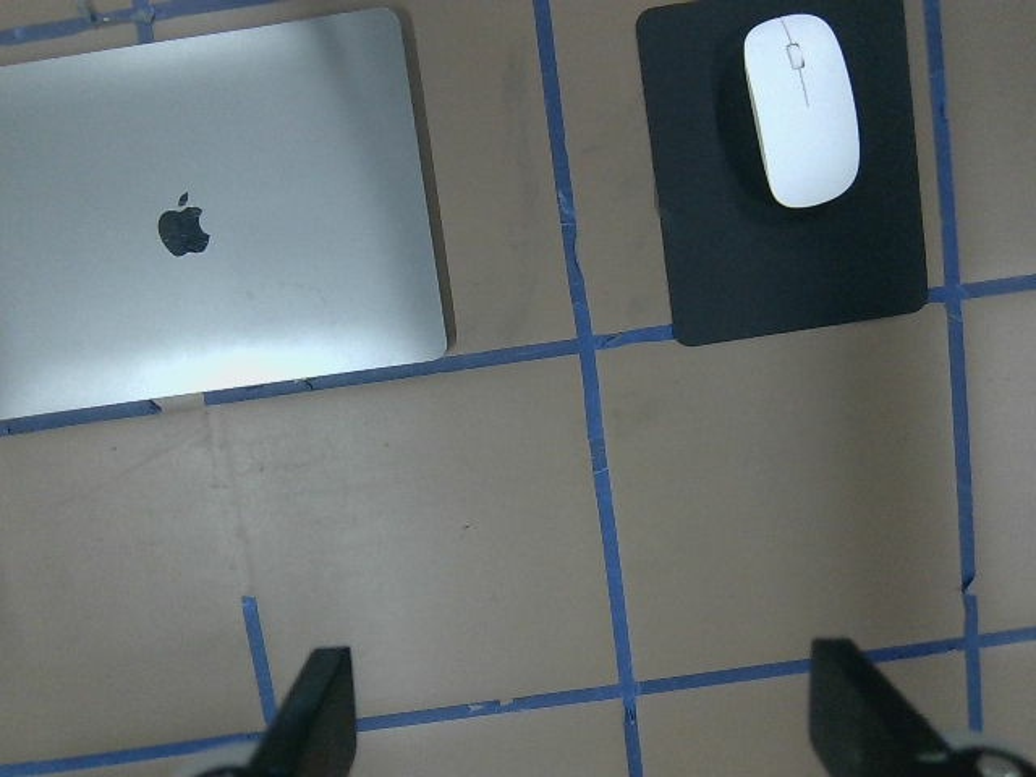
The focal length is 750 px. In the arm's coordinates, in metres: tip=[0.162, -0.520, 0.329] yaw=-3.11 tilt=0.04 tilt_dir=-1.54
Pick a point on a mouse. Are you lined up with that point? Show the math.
Mouse: pixel (797, 73)
Spot straight below the gripper: (541, 442)
Error right in the image ≈ 0.155 m
Error up in the image ≈ 0.220 m
Image right, in the arm's axes = (cos(yaw), sin(yaw)) = (cos(-3.11), sin(-3.11)) = (-1.000, -0.032)
Image up, in the arm's axes = (-sin(yaw), cos(yaw)) = (0.032, -1.000)
Move = error right × image right + error up × image up = 0.155 × (-1.000, -0.032) + 0.220 × (0.032, -1.000) = (-0.148, -0.225) m
Target = tip + move = (0.162, -0.520) + (-0.148, -0.225) = (0.014, -0.745) m
Length of the move = √((-0.148)² + (-0.225)²) = 0.269 m
Lined up (within 0.02 m)? 0.269 ≥ 0.02, so no
